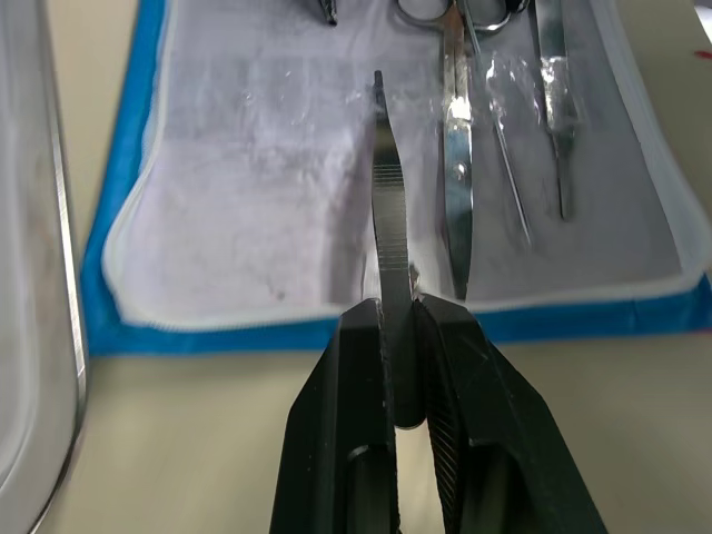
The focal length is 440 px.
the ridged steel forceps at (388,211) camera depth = 115 millimeters
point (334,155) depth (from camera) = 151 millimeters
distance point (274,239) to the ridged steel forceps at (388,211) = 44 millimeters
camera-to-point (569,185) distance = 146 millimeters
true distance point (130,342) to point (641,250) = 161 millimeters
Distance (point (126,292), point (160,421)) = 41 millimeters
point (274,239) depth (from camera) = 142 millimeters
